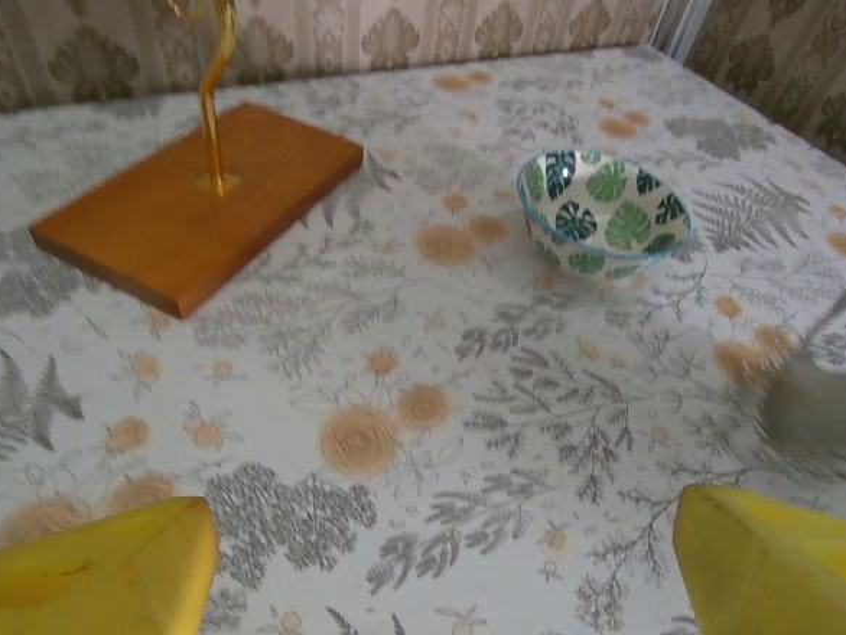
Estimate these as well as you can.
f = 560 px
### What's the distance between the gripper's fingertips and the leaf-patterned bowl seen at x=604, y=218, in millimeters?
Distance is 386 millimetres.

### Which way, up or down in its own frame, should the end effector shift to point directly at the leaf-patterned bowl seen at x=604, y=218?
You'd move down.

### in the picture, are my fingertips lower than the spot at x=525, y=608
No.

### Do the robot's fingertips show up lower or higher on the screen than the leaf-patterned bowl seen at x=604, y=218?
In the 2D image, the robot's fingertips appear lower than the leaf-patterned bowl seen at x=604, y=218.

